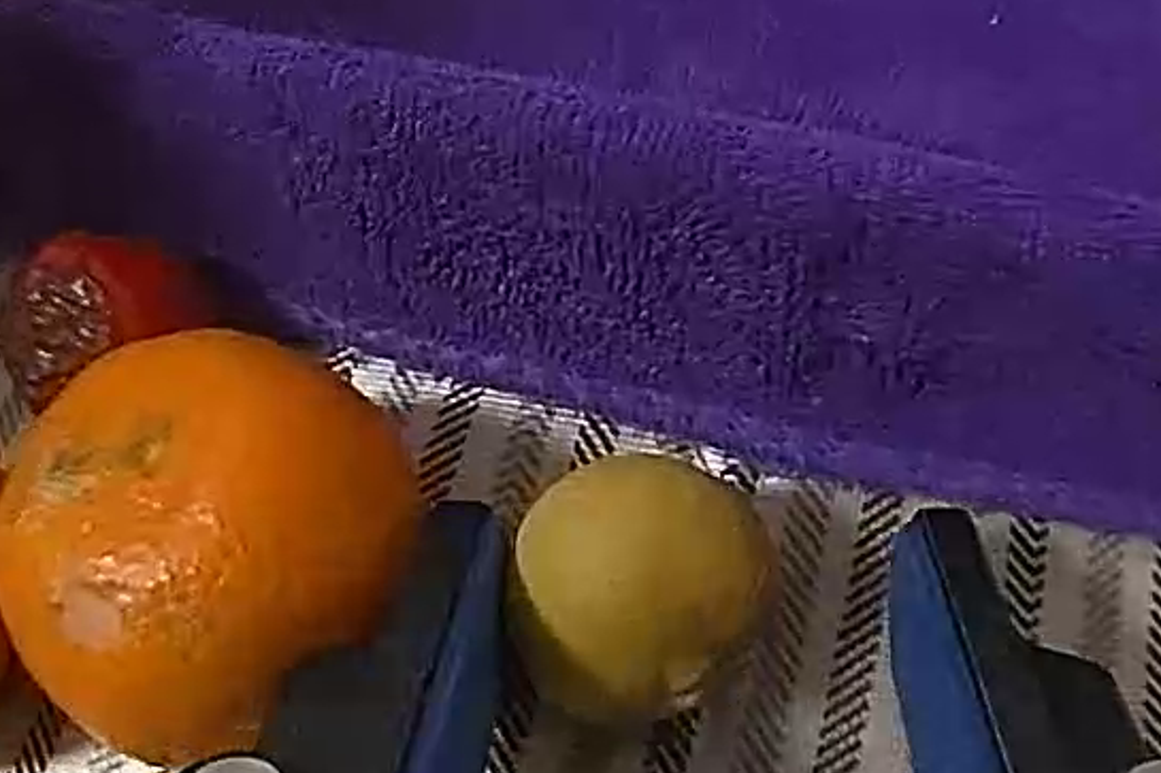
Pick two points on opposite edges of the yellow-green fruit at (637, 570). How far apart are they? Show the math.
True size: about 2.3 cm
Edges: (596, 460), (689, 705)
Apparent size = sqrt((689 - 596)^2 + (705 - 460)^2) = 262 px
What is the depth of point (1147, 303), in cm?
10.9
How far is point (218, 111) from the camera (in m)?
0.126
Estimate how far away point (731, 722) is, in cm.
11.8
